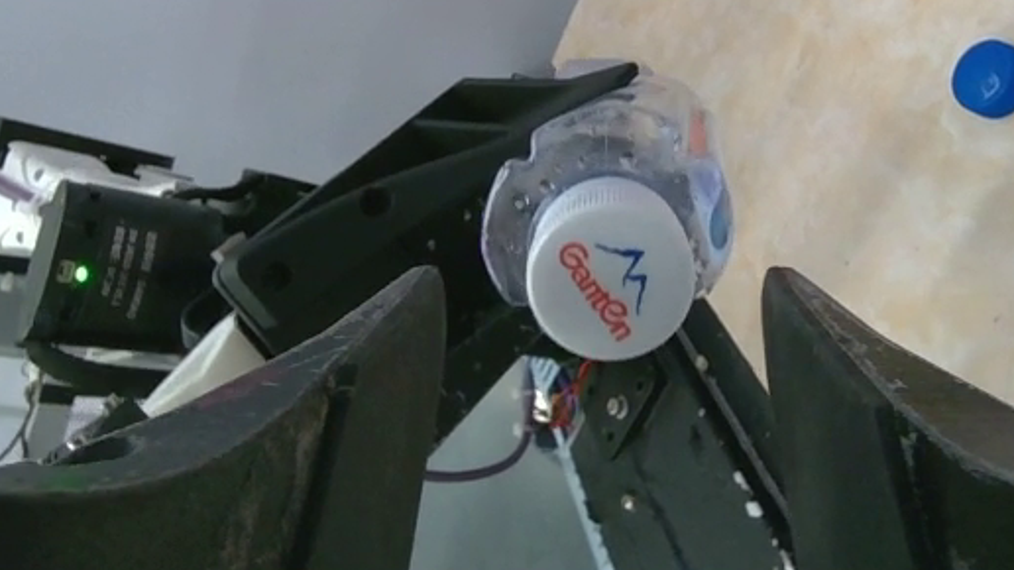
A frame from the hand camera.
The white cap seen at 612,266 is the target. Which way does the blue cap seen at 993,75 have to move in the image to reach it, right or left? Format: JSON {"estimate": "left"}
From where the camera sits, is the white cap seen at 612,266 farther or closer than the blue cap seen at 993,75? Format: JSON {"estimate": "closer"}
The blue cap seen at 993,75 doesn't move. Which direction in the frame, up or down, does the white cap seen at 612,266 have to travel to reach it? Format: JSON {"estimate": "up"}
